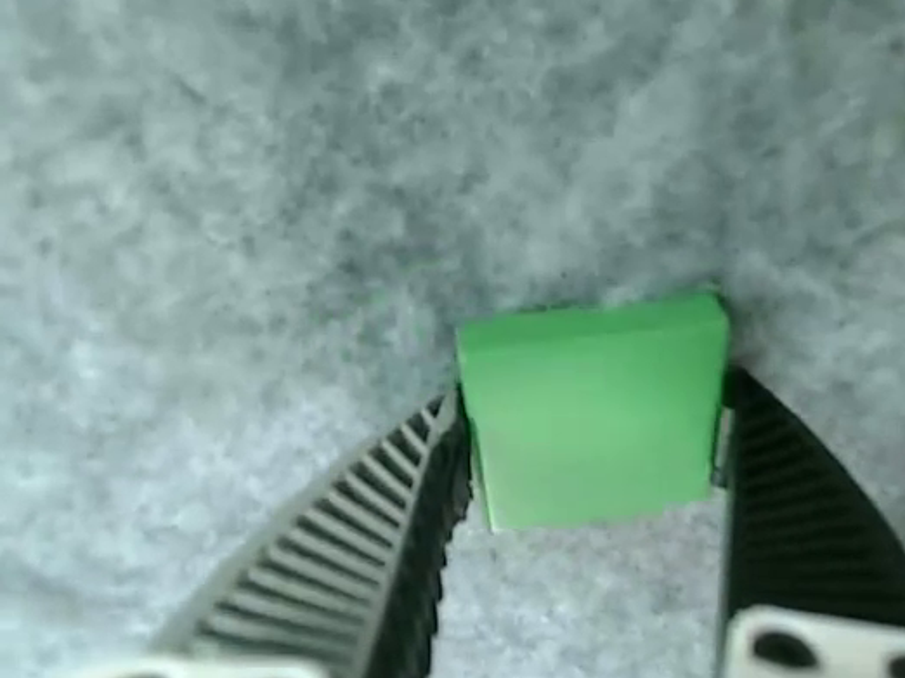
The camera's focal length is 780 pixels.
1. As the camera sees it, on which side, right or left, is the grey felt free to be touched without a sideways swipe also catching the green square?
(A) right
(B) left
B
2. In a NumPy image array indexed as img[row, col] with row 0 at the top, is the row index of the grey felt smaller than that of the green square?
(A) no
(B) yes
B
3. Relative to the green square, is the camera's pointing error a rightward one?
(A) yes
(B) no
B
